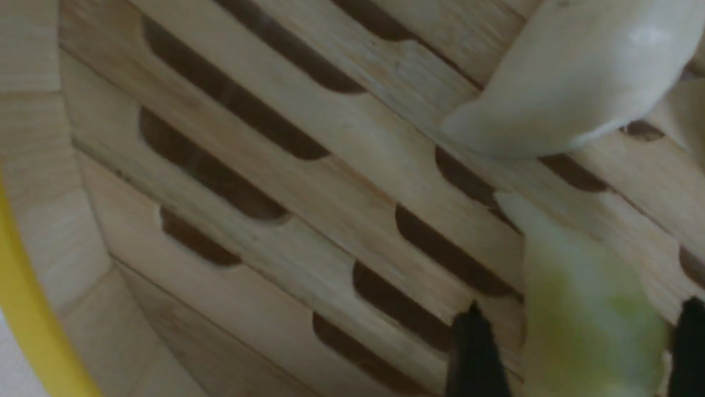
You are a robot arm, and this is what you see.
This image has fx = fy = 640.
Q: Is the spot at (701, 367) less than 7 cm out from the lens?
A. Yes
B. No
A: B.
Q: i need the depth for the spot at (508, 285)
A. 13.5 cm
B. 22.1 cm
A: A.
Q: How far away from the viewer does the spot at (559, 63) sit?
A. 11.7 cm
B. 19.0 cm
C. 7.2 cm
A: A.
Q: Distance of the spot at (546, 300) relative to the spot at (559, 63)?
A. 17.9 cm
B. 2.3 cm
C. 4.5 cm
D. 9.0 cm
A: C.
Q: Give me the depth of the spot at (513, 189).
A. 26.9 cm
B. 116.6 cm
C. 12.9 cm
D. 56.0 cm
A: C.
Q: how far away is the spot at (508, 285) from the spot at (513, 189)
A: 2.1 cm.
